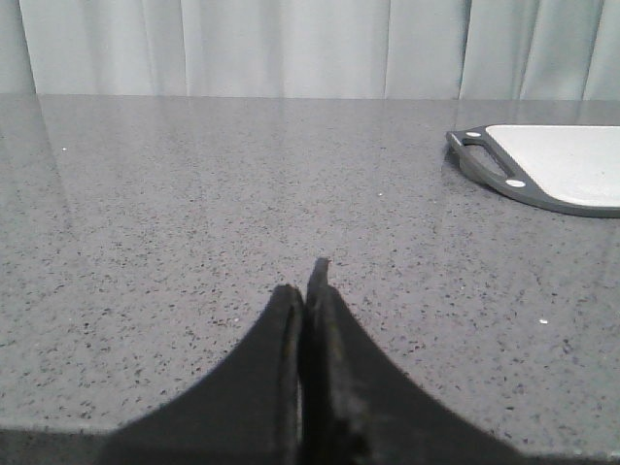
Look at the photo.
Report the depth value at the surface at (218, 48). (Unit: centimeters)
It's roughly 72.5cm from the lens.
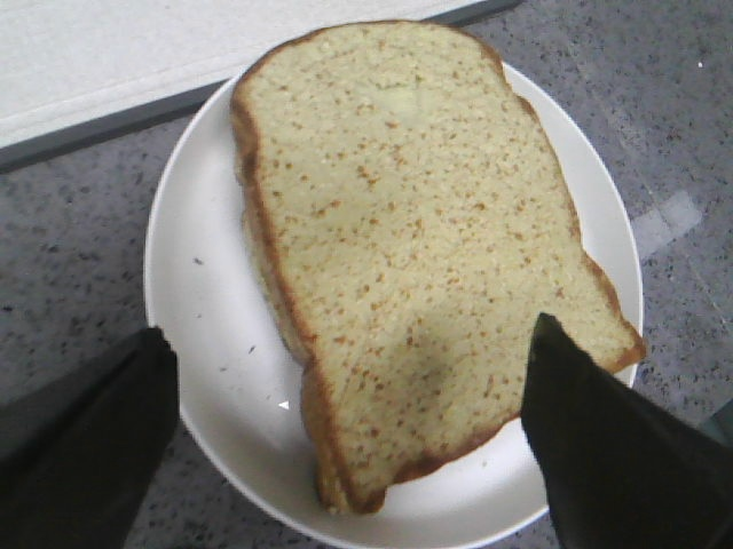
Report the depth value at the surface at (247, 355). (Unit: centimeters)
It's roughly 18.7cm from the lens.
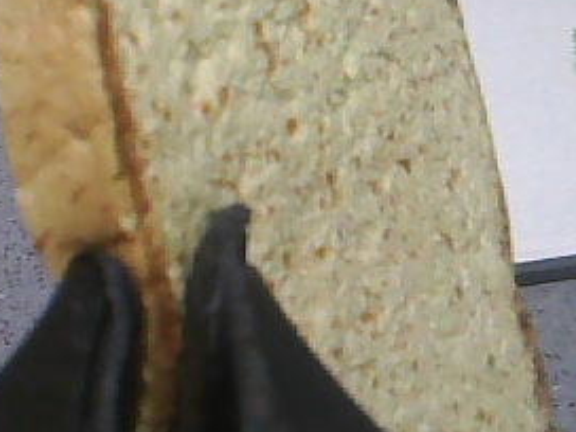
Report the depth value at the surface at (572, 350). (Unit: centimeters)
It's roughly 39.4cm from the lens.
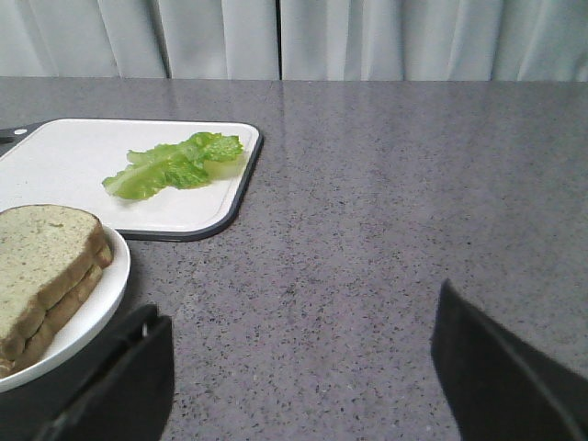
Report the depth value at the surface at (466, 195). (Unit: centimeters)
It's roughly 46.5cm from the lens.
